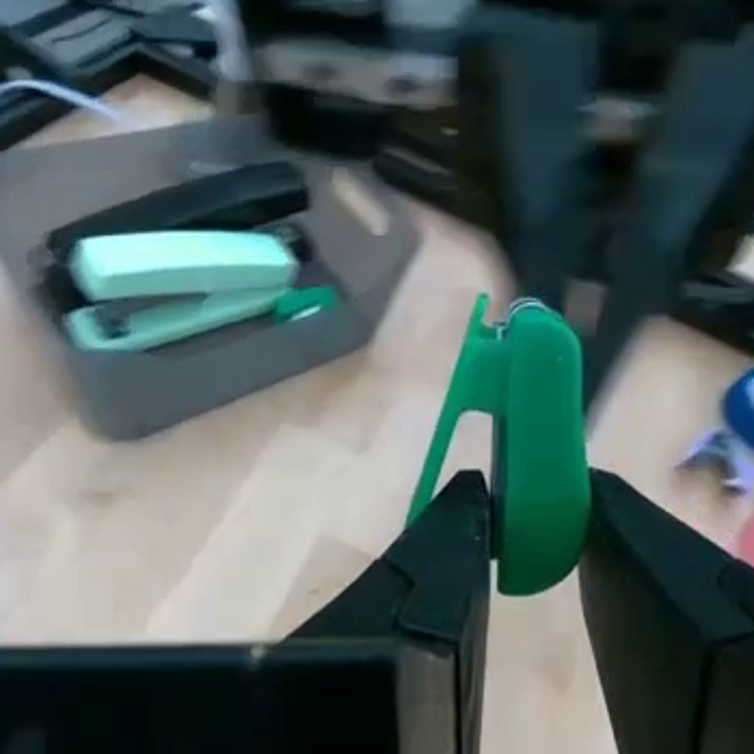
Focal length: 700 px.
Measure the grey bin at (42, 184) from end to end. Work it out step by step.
Physical span ≈ 20.1 cm
Endpoints: (35, 309), (371, 172)
Span in pixels = √((371 - 35)² + (309 - 172)²) = 363 px
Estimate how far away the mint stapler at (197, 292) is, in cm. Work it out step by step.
Physical span ≈ 5.6 cm
Endpoints: (194, 232), (200, 333)
Span in pixels = √((200 - 194)² + (333 - 232)²) = 101 px
Distance from the camera = focal length · physical span / span in pixels = 700 · 5.6 / 101 = 38.8 cm
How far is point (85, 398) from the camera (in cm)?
32.2
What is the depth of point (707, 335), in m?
0.539
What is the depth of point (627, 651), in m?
0.080
